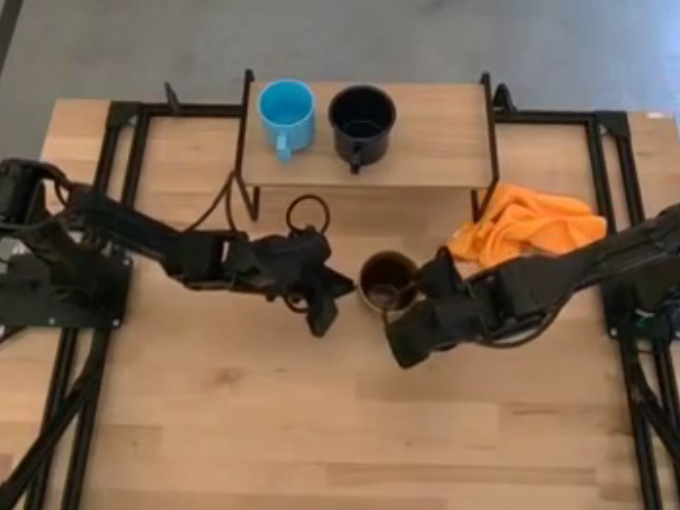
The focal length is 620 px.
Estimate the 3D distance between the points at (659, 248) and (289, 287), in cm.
48.5
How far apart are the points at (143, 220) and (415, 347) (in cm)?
38.4
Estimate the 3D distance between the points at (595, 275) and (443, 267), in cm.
22.0
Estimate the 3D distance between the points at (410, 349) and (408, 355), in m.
0.008
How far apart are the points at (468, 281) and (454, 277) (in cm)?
9.9
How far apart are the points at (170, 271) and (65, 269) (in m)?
0.171
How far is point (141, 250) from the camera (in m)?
0.772
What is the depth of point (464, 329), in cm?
72.9
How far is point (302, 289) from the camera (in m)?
0.906
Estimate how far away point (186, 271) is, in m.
0.806
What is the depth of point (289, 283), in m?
0.892
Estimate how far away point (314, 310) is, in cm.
87.3
